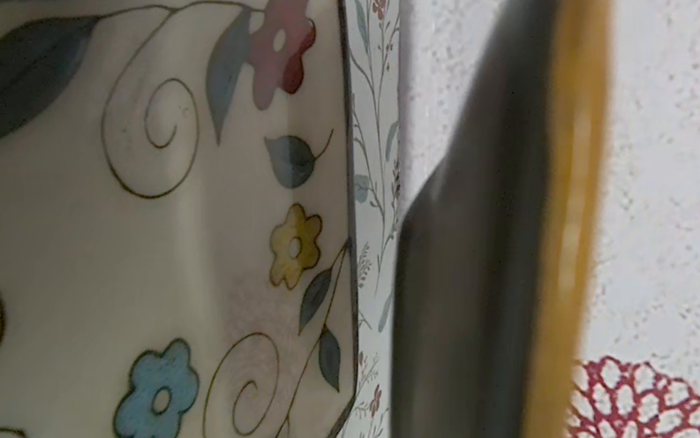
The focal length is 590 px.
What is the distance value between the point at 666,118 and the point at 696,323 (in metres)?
0.134

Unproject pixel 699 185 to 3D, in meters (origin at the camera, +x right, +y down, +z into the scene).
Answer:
(0.218, -0.019, 0.342)

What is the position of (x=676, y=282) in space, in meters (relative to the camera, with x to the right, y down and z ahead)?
(0.217, 0.039, 0.370)

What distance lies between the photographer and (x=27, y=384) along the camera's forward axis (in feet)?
0.522

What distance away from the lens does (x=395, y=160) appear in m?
0.367

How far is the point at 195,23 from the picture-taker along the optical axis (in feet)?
0.587

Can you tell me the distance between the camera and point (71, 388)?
0.171 metres

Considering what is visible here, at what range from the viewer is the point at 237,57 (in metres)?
0.203

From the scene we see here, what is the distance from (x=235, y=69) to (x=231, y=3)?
22 mm

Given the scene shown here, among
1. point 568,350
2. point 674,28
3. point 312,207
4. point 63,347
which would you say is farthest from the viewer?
point 674,28

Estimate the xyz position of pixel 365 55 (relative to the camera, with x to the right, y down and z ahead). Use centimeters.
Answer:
(0.9, -8.1, 30.9)

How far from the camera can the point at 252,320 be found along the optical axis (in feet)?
0.788

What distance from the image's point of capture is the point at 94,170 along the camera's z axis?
16.4 cm

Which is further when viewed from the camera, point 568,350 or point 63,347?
point 63,347

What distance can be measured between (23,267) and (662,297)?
367mm

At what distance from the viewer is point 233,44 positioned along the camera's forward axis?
0.199 meters

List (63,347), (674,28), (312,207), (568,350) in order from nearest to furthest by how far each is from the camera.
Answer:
(568,350) < (63,347) < (312,207) < (674,28)

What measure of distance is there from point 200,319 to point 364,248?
14.6 cm

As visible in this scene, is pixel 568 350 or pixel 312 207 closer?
pixel 568 350

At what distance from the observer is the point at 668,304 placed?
37.8cm

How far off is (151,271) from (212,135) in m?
0.045

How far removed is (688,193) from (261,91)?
27.6cm
